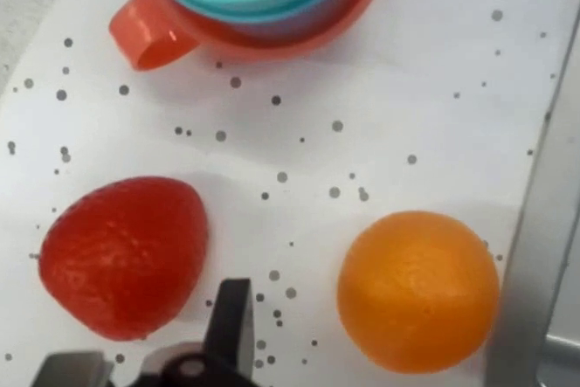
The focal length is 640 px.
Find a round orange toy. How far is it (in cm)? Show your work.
Position in the image: (417, 278)
Edges: (337, 292), (498, 292)
Span in pixels = 498 - 337 = 161 px
Physical span ≈ 4.0 cm
Distance = focal length * physical span / span in pixels = 640 * 4.0 / 161 = 15.9 cm
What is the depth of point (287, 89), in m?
0.189
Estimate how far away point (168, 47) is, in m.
0.175
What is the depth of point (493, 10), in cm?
18.3
